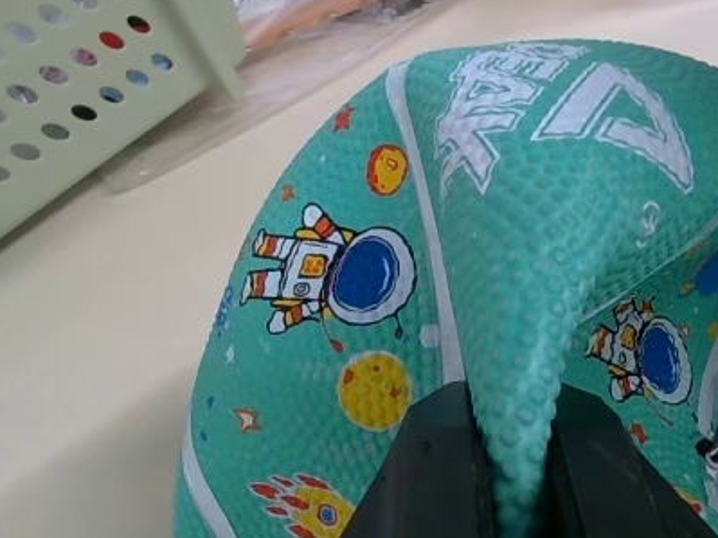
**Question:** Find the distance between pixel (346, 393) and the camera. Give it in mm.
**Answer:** approximately 122 mm

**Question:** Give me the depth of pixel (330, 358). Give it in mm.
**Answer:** approximately 126 mm

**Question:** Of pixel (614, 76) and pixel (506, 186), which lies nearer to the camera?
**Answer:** pixel (506, 186)

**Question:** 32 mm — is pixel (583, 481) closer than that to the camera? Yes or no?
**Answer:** no

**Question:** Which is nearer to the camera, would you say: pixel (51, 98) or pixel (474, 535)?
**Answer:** pixel (474, 535)

